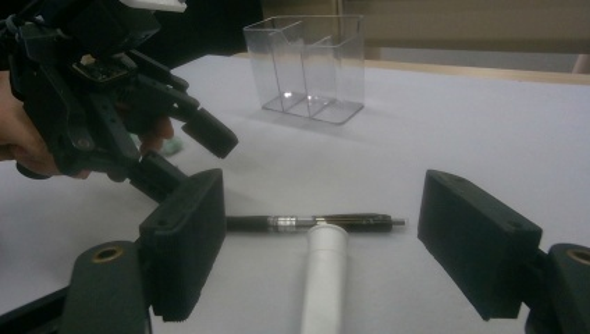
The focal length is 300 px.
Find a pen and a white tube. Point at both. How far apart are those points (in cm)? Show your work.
Pen: at (355, 221), depth ≈ 21.1 cm
White tube: at (326, 235), depth ≈ 17.9 cm
Difference in the image plane ≈ 2.4 cm
Depth difference = 21.1 − 17.9 = 3.2 cm
Total distance = √(difference in the image plane² + depth difference²) = √(2.4² + 3.2²) = 4.0 cm
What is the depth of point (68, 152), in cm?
15.3
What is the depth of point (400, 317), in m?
0.160
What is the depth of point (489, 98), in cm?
34.2
